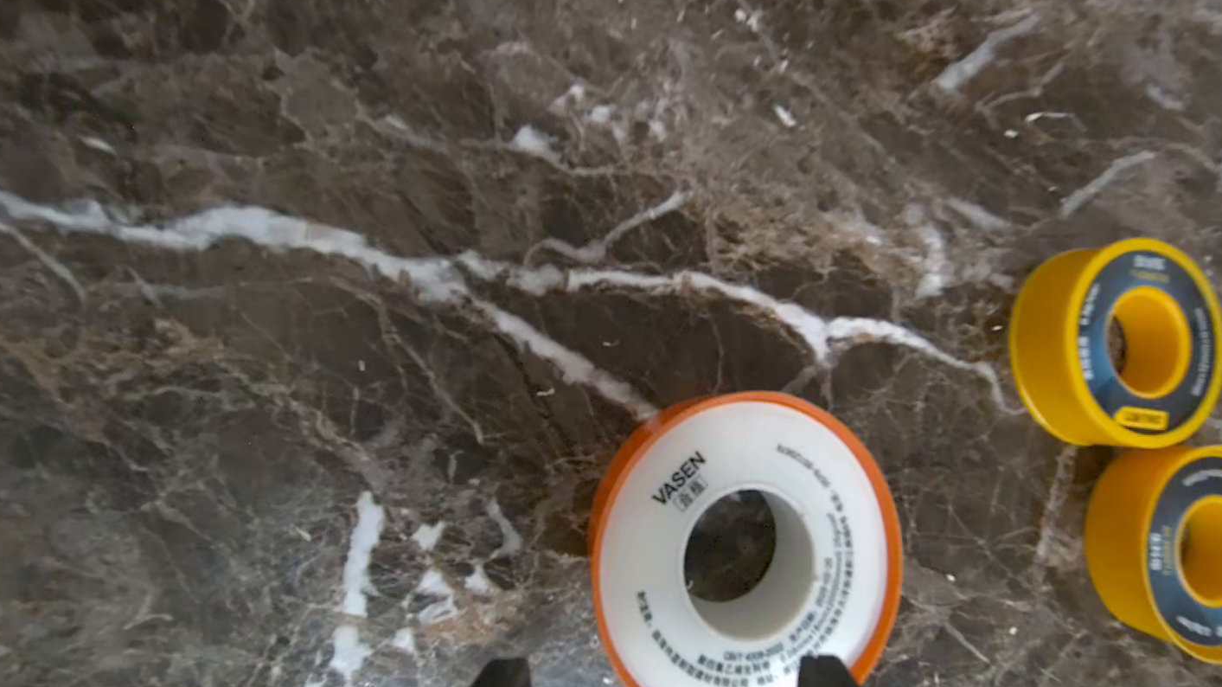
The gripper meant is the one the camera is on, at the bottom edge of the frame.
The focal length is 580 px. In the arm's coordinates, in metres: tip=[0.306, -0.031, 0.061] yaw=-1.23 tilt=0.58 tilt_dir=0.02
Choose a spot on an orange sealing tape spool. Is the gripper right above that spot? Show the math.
Orange sealing tape spool: pixel (704, 660)
Where the gripper would land: (630, 613)
Gap right in the picture ≈ 0.016 m
Gap up in the picture ≈ -0.011 m
Picture right, in the arm's axes = (cos(yaw), sin(yaw)) = (cos(-1.23), sin(-1.23)) = (0.334, -0.942)
Picture up, in the arm's axes = (-sin(yaw), cos(yaw)) = (0.942, 0.334)
Move = gap right × picture right + gap up × picture up = 0.016 × (0.334, -0.942) + (-0.011) × (0.942, 0.334) = (-0.005, -0.019) m
Goal = tip + move = (0.306, -0.031) + (-0.005, -0.019) = (0.301, -0.050) m
Distance to move = √((-0.005)² + (-0.019)²) = 0.01965 m
Lined up (within 0.02 m)? 0.01965 < 0.02, so yes
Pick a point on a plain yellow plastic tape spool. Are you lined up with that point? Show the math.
Plain yellow plastic tape spool: pixel (1136, 285)
Where the gripper would land: (630, 613)
Gap right in the picture ≈ 0.142 m
Gap up in the picture ≈ 0.073 m
Picture right, in the arm's axes = (cos(yaw), sin(yaw)) = (cos(-1.23), sin(-1.23)) = (0.334, -0.942)
Picture up, in the arm's axes = (-sin(yaw), cos(yaw)) = (0.942, 0.334)
Move = gap right × picture right + gap up × picture up = 0.142 × (0.334, -0.942) + 0.073 × (0.942, 0.334) = (0.116, -0.109) m
Goal = tip + move = (0.306, -0.031) + (0.116, -0.109) = (0.422, -0.140) m
Distance to move = √(0.116² + (-0.109)²) = 0.159 m
Lined up (within 0.02 m)? 0.159 ≥ 0.02, so no
